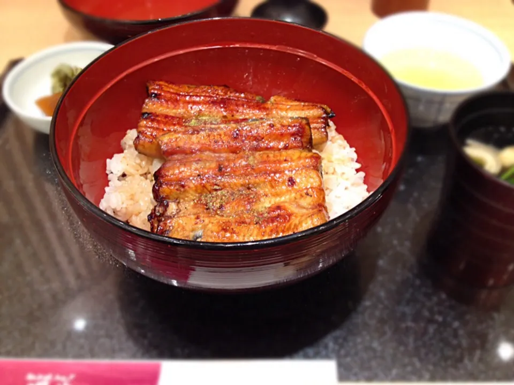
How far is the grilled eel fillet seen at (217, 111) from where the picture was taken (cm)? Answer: Approximately 31cm.
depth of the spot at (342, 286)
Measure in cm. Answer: 32cm.
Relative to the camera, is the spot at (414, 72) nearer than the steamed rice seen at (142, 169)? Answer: Nope
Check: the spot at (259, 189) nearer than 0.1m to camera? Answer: Nope
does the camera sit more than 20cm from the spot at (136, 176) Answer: Yep
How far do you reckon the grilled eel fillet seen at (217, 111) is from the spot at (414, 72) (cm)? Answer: I get 15cm.
